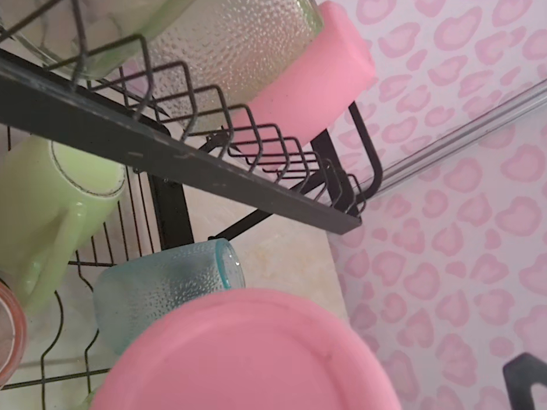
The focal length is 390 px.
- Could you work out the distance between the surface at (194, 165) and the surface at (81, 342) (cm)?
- Approximately 24.2 centimetres.
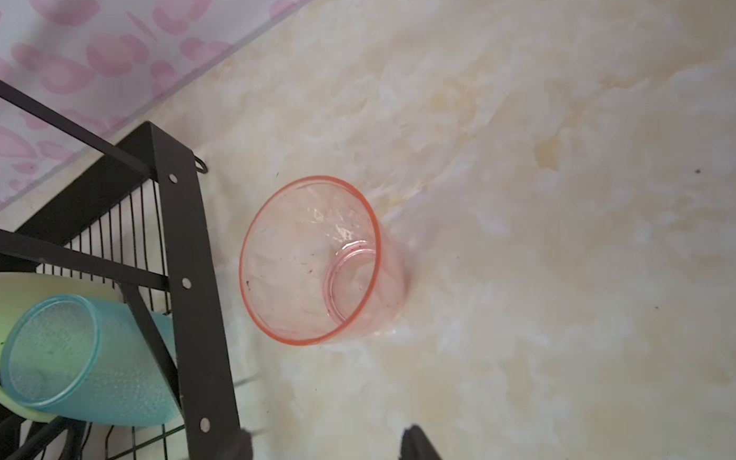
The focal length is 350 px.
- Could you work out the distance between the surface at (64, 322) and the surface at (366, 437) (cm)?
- Approximately 19.2 centimetres.
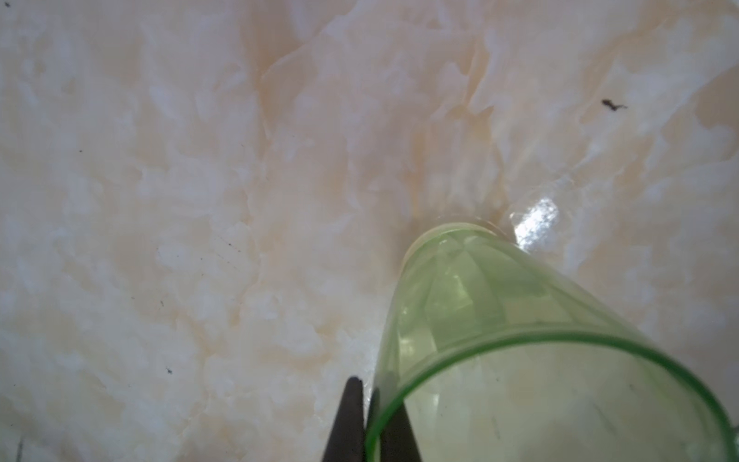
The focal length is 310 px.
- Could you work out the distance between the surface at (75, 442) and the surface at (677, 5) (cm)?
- Approximately 44.9 centimetres.
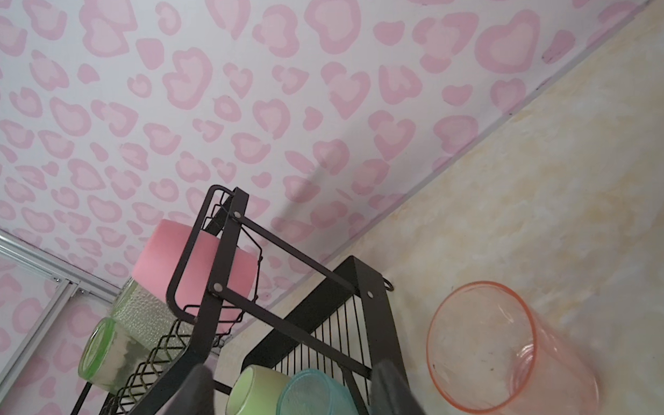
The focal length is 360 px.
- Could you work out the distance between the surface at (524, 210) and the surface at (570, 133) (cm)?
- Approximately 8.8 centimetres.
